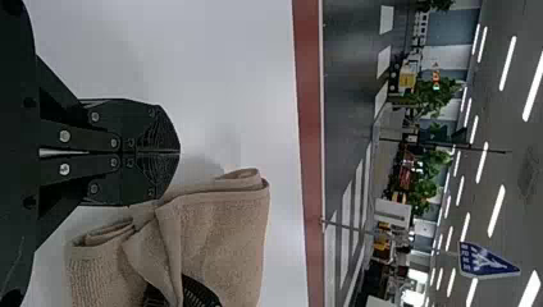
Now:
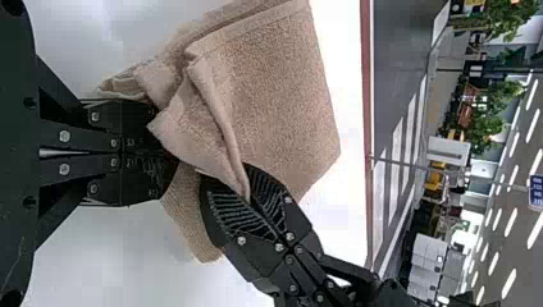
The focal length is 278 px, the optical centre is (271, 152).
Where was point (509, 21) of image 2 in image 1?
[433, 103]
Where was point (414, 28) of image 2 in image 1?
[358, 102]
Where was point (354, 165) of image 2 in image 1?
[295, 261]
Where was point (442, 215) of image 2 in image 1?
[391, 275]
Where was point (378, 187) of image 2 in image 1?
[330, 248]
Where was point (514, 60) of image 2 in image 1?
[439, 136]
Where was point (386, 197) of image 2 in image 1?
[337, 258]
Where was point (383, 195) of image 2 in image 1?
[335, 256]
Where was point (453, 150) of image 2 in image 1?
[397, 212]
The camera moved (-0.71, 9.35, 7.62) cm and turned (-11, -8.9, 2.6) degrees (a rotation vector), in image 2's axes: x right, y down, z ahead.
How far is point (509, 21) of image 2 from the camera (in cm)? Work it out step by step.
Same point in image 1: (433, 103)
Lens distortion: small
Corrected for the turn = (433, 103) rotated by (11, 8.9, -2.6) degrees = (506, 26)
Disparity in y = 26 - 21 = 5 px, too small to triangulate
Estimated depth ≈ 667.9 cm
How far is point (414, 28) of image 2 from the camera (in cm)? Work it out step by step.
Same point in image 1: (358, 102)
Lens distortion: small
Corrected for the turn = (358, 102) rotated by (11, 8.9, -2.6) degrees = (411, 33)
Disparity in y = 33 - 28 = 5 px, too small to triangulate
Estimated depth ≈ 434.3 cm
